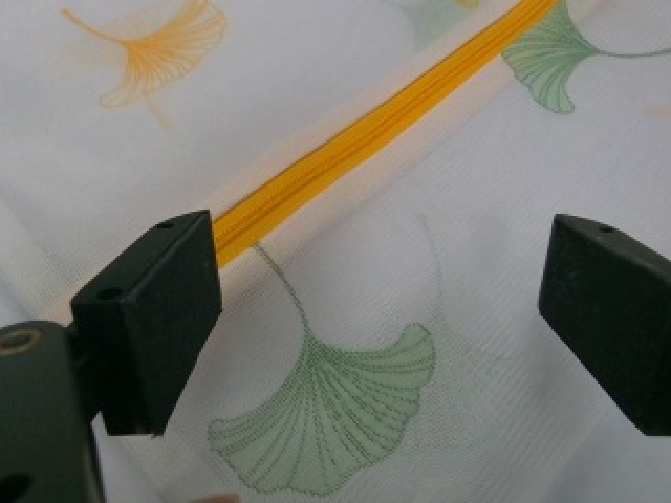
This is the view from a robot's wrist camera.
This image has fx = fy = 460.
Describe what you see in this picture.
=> Two gripper fingers reach in over a white mesh fabric printed with green and orange ginkgo leaves, with an orange zipper running diagonally across it.
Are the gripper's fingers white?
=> No, they're black.
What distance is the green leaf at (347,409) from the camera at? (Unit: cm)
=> 10.7
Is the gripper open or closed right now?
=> The gripper is open.
